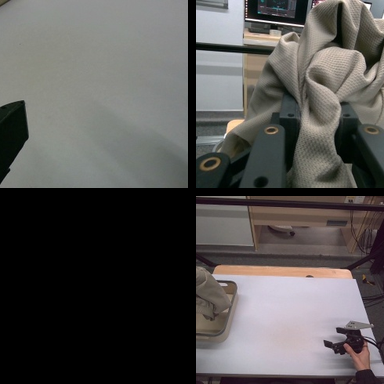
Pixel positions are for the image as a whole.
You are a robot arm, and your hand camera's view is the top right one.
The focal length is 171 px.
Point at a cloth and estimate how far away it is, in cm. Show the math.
Location: (332, 85)
Opposite edges: (294, 156), (368, 10)
Size in the image = √((368 - 294)² + (156 - 10)²) = 164 px
Real size ≈ 8.6 cm
Distance from the camera = focal length × real size / size in the image = 171 × 8.6 / 164 = 9.0 cm
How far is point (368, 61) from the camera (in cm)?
10.7
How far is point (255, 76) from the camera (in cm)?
150.5
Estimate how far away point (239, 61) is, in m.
1.383
